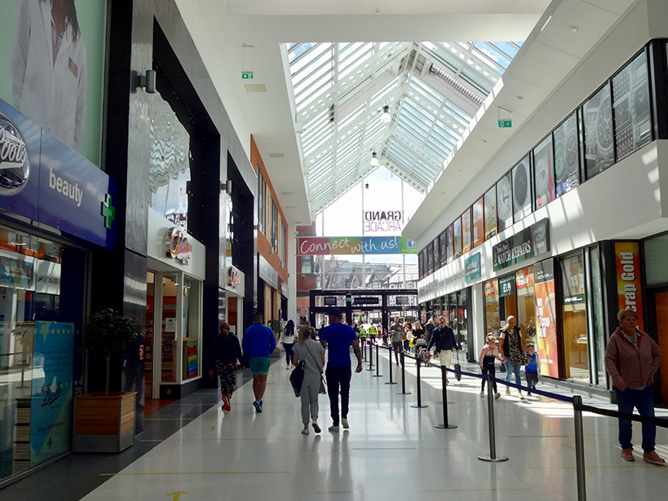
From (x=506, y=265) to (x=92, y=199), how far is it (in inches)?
507

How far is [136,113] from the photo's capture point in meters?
7.69

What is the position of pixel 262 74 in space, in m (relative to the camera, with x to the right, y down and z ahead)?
(-1.76, -4.32, 14.89)

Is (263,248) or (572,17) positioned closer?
(572,17)

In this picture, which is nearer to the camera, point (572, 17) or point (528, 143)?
point (572, 17)

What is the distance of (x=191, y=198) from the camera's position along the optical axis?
13048 mm

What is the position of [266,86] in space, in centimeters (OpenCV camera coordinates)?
(-176, -426, 1577)

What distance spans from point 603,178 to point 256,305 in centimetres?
1340

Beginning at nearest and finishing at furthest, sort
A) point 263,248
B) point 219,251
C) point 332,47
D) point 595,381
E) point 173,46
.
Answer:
point 173,46 → point 595,381 → point 219,251 → point 332,47 → point 263,248

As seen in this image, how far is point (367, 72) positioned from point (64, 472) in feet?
55.1

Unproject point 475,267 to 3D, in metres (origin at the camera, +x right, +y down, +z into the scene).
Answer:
(4.82, 0.59, 20.66)

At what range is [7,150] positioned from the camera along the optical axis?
4.72 meters

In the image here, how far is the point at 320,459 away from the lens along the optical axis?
6.29m

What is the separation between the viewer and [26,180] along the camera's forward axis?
505cm

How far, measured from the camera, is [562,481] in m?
5.38

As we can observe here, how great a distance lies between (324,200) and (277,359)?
2057 centimetres

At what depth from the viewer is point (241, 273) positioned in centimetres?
1845

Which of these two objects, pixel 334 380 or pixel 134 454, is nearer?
pixel 134 454

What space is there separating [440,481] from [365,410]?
460cm

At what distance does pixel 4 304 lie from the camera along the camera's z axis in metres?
5.21

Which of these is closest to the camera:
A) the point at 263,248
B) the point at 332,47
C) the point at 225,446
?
the point at 225,446

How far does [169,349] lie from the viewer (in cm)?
1181

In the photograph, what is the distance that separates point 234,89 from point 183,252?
673 cm
